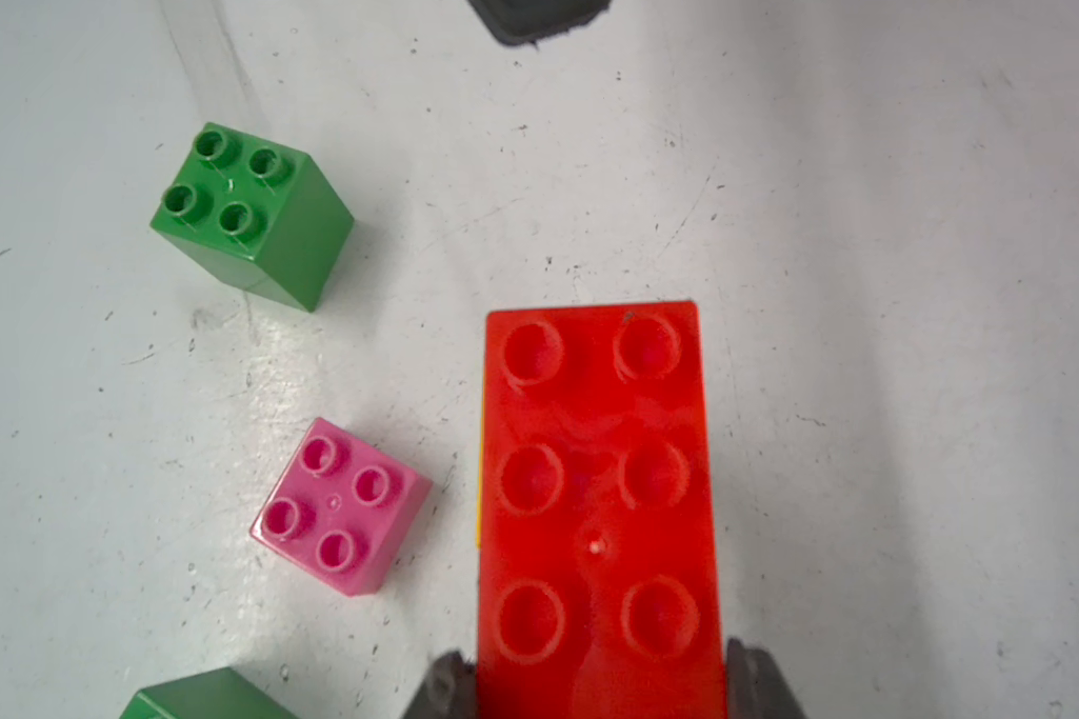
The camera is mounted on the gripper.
width of the small pink studded plastic cube in scene: 3cm
the small pink studded plastic cube depth: 18cm
